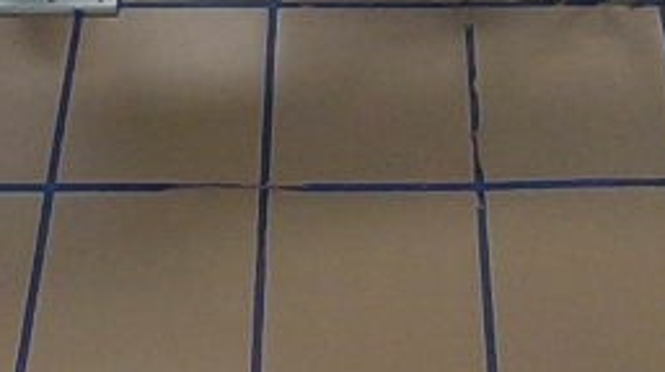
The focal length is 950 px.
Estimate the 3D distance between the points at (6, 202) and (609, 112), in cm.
68.8
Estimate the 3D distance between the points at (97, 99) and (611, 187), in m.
0.60
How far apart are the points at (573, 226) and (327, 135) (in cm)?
29.0
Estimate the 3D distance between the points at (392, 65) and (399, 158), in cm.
12.1
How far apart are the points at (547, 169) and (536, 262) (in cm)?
10.8
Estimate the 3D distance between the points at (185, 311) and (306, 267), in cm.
13.4
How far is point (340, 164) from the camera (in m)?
1.07
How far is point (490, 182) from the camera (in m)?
1.06
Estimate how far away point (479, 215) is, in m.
1.04
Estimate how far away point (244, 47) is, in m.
1.15
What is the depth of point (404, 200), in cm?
105.5
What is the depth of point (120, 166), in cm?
107.7
